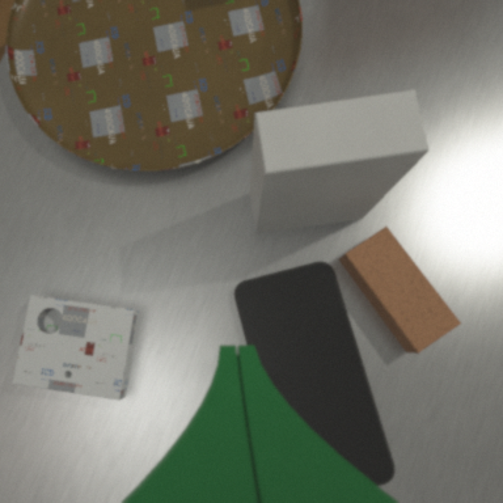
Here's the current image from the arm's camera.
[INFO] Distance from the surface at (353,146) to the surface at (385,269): 13 centimetres
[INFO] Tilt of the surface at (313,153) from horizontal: 0°
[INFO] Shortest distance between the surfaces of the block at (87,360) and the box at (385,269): 16 centimetres
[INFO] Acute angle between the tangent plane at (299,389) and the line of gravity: 90°
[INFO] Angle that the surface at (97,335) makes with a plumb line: 90°
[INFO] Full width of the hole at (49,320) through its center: 2 centimetres
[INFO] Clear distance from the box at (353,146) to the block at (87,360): 11 centimetres
